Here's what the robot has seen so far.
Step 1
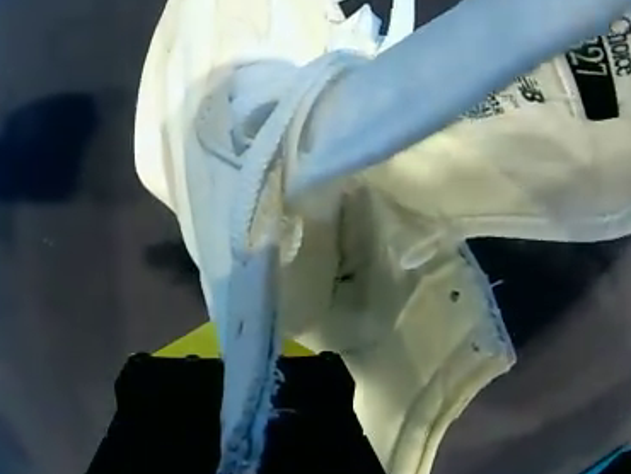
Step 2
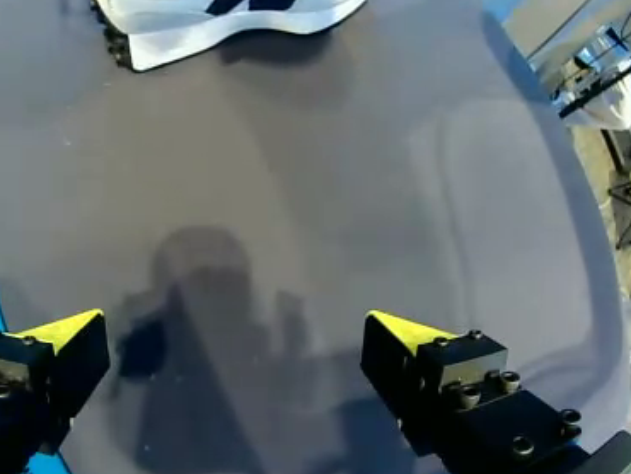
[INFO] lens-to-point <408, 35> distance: 0.336 m.
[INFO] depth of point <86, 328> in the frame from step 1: 0.226 m.
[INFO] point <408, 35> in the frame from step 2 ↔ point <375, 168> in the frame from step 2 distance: 0.169 m.
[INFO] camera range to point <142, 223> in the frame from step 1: 0.218 m.
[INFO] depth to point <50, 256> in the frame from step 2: 0.212 m.
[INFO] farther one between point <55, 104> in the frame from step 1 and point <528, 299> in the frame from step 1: Point <528, 299> in the frame from step 1.
